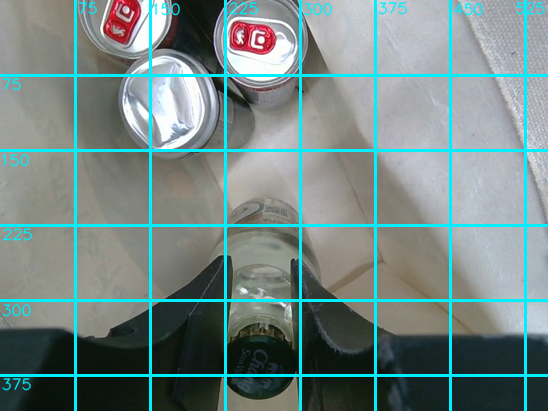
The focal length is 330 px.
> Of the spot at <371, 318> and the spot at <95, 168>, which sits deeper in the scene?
The spot at <371, 318>
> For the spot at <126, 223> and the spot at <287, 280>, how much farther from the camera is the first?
3.1cm
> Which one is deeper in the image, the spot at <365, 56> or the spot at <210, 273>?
The spot at <365, 56>
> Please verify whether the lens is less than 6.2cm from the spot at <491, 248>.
No
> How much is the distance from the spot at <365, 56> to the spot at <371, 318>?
20.1cm
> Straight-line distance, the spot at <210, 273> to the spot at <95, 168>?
10.6cm
